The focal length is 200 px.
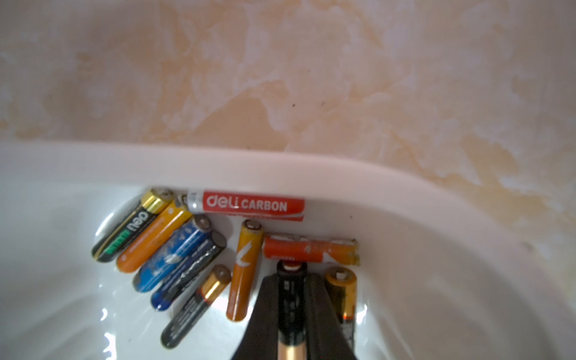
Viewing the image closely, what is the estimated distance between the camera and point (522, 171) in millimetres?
91

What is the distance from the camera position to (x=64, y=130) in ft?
0.32

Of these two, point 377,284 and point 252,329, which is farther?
point 377,284

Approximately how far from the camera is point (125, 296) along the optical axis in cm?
10.3

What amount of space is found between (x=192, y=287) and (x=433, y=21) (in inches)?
6.20

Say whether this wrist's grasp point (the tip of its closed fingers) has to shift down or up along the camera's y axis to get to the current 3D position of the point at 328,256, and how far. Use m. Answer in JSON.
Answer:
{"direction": "up", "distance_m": 0.019}

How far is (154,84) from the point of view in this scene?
93 mm

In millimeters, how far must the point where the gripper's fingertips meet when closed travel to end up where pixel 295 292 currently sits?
12

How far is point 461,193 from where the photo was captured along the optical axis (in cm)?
9.3

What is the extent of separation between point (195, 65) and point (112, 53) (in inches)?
1.54

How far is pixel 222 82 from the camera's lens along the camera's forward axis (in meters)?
0.09

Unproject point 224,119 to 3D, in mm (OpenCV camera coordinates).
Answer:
(-30, -25, 93)

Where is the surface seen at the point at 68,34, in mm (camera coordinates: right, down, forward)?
(-102, -61, 92)

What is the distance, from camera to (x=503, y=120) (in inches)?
3.48

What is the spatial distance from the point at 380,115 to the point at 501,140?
0.06 metres

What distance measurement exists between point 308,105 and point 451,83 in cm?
6.3

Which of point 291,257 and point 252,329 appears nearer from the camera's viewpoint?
point 252,329

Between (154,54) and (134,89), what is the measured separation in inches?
0.69

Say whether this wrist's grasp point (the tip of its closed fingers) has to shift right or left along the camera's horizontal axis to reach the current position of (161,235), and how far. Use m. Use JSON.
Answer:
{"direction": "left", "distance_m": 0.057}

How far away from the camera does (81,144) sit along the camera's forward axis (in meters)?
0.10

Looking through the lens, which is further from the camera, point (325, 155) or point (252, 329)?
point (325, 155)

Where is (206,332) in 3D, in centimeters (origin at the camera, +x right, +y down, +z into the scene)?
(-4.3, 7.5, 10.4)

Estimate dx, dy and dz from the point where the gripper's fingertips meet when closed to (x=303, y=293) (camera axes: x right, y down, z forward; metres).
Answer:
(0.005, -0.005, -0.010)

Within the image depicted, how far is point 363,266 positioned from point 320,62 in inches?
3.53

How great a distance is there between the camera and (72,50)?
0.09 m
